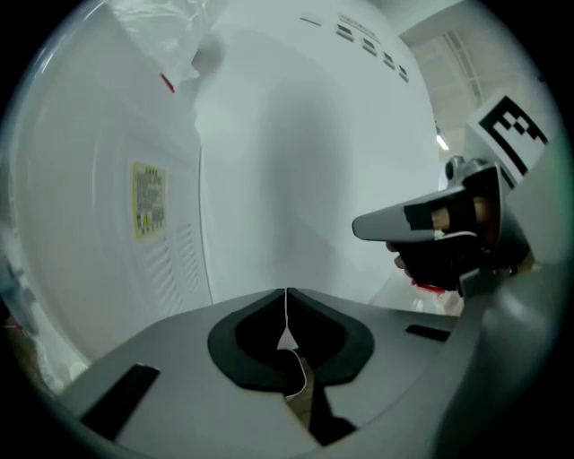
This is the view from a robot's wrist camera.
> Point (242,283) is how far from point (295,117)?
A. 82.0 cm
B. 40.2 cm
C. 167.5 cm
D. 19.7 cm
B
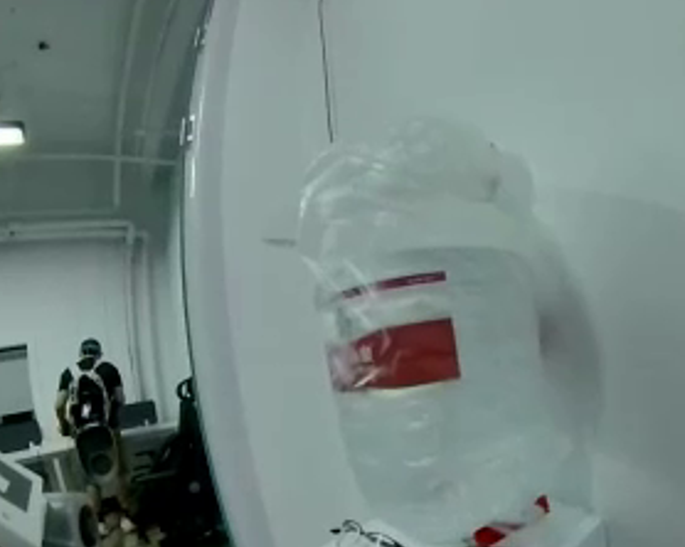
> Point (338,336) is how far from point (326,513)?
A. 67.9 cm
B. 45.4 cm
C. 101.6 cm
A
